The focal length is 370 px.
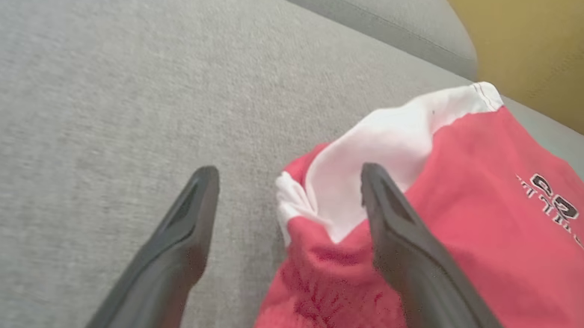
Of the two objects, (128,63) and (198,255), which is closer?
(198,255)

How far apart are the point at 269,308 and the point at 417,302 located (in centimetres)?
5.3

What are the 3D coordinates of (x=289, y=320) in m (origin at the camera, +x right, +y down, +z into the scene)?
(-0.001, 0.044, 0.105)

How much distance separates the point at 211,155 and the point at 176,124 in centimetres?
2.0

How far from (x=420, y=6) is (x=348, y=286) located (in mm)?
562

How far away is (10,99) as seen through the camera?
0.407ft

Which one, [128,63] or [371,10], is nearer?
[128,63]

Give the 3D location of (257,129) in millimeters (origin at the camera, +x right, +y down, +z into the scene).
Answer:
(-16, -16, 169)

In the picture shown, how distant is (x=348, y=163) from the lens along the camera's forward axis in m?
0.12

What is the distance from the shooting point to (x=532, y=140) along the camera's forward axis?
0.29 metres

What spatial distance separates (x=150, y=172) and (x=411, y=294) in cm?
9.7

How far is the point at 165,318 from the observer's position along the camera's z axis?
0.215ft

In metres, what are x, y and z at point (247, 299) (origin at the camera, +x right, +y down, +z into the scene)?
(-0.015, 0.044, 0.121)

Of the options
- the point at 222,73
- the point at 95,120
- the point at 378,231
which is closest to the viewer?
the point at 378,231

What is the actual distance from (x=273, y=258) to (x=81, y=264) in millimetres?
61

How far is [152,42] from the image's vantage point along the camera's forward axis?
17.5cm

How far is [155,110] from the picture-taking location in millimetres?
149

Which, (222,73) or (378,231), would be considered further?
(222,73)

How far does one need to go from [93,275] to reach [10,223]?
0.091 feet

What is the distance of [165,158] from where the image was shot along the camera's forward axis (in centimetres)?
13.8

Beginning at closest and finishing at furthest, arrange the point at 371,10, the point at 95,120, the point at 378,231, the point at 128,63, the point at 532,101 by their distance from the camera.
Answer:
the point at 378,231 → the point at 95,120 → the point at 128,63 → the point at 371,10 → the point at 532,101

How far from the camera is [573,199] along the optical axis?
0.821 feet

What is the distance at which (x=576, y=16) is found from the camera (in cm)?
53.8
